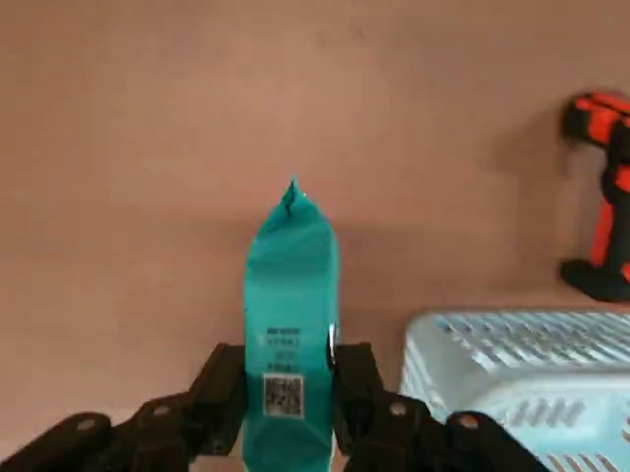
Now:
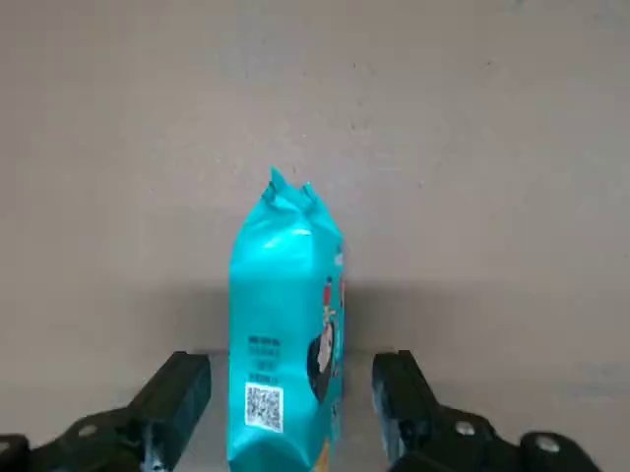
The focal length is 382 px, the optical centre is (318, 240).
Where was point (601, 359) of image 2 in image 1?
[341, 226]
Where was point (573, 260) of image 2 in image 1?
[332, 177]
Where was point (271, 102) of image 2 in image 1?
[182, 82]
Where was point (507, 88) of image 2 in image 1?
[306, 86]
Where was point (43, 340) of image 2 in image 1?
[65, 195]
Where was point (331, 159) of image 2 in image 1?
[213, 115]
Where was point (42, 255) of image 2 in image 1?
[62, 152]
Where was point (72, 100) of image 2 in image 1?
[74, 69]
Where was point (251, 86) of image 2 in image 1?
[172, 71]
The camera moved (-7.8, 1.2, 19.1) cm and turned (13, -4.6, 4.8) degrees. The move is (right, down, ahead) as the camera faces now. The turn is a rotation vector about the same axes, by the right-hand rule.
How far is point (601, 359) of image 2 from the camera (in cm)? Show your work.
In image 1: (341, 226)
Lens distortion: small
With the camera's turn undone = (341, 226) rotated by (-13, 4.6, -4.8) degrees = (375, 310)
Shift in x = 375 - 601 = -226 px
Pixels from centre = 375 - 318 = 57 px
Depth = (focal length · move right - pixels from centre · move ahead) / shift = (382 · (-7.8) - 57 · 19.1) / (-226) = (-2979.6 - 1088.7) / (-226) = -4068.3 / (-226) = 18.0 cm
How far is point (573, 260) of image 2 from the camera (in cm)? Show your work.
In image 1: (332, 177)
Lens distortion: small
With the camera's turn undone = (332, 177) rotated by (-13, 4.6, -4.8) degrees = (361, 262)
Shift in x = 361 - 573 = -212 px
Pixels from centre = 361 - 318 = 43 px
Depth = (focal length · move right - pixels from centre · move ahead) / shift = (382 · (-7.8) - 43 · 19.1) / (-212) = (-2979.6 - 821.3) / (-212) = -3800.9 / (-212) = 17.9 cm
